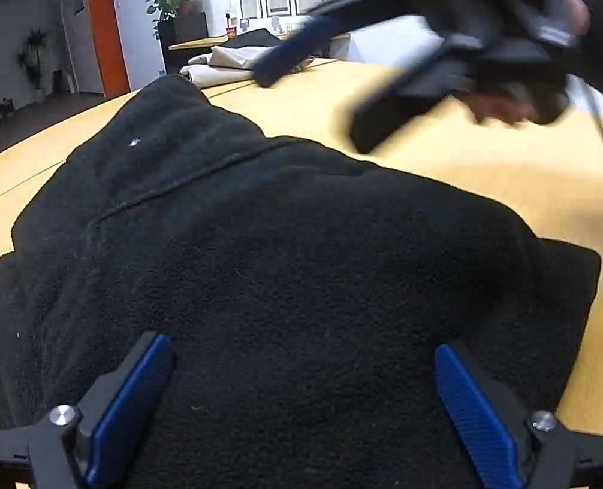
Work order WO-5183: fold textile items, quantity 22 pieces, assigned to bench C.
### What's the depth of point [513, 370] in this frame?
11.9 centimeters

### Does point [266, 6] or the spot at [105, 14] sit farther from the camera?
The spot at [105, 14]

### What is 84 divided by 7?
84 divided by 7 is 12.

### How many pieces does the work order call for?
The work order calls for 22 pieces.

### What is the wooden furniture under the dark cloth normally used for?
Working or putting things on

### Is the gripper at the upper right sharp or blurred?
Blurred, apparently by motion

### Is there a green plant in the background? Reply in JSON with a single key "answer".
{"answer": "yes"}

